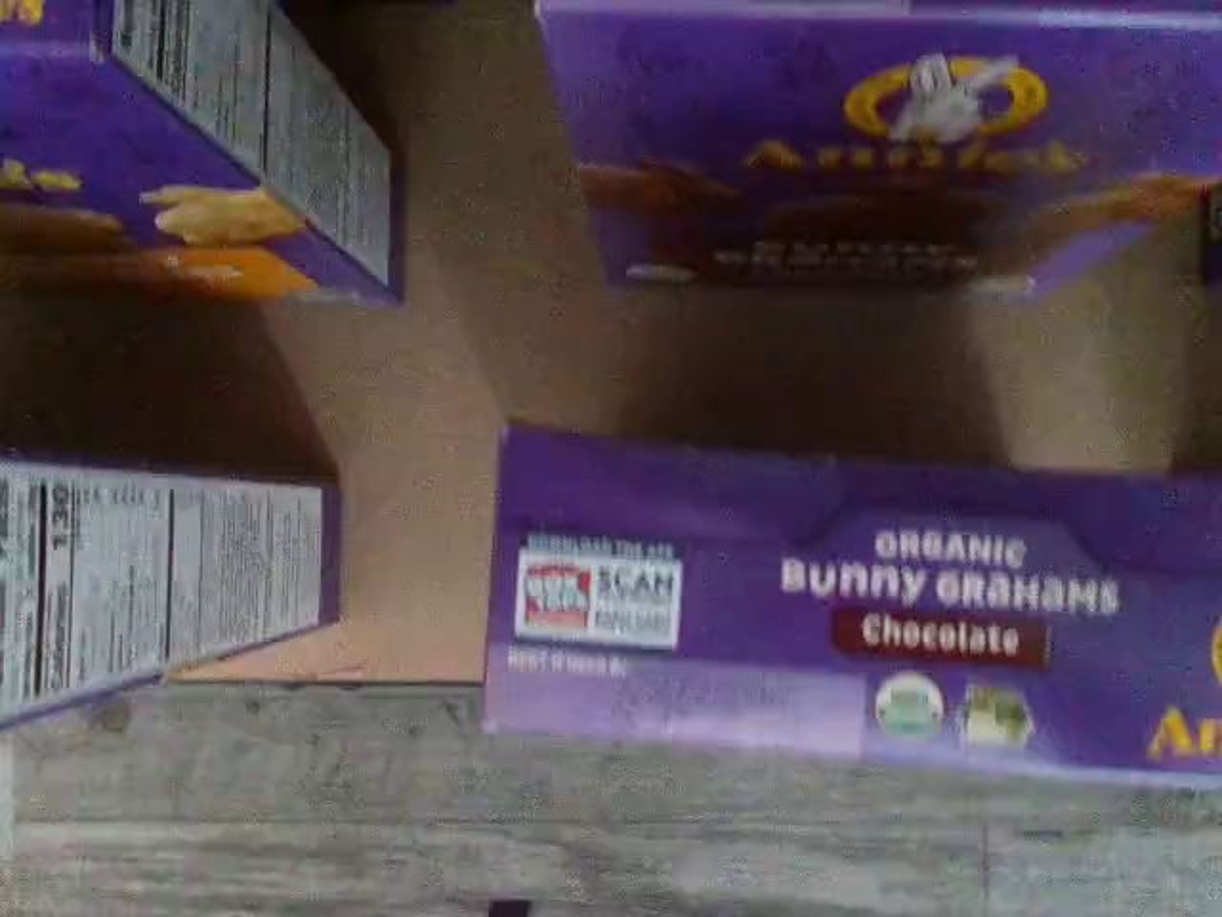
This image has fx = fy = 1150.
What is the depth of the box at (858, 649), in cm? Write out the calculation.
Actual size ≈ 4.4 cm
Edges: (850, 762), (872, 464)
Size in the image = √((872 − 850)² + (762 − 464)²) = 299 px
Depth = focal length × actual size ÷ size in the image = 1150 × 4.4 ÷ 299 = 16.9 cm
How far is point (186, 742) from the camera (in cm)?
44.7
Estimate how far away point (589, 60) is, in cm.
19.3
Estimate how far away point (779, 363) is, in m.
0.374
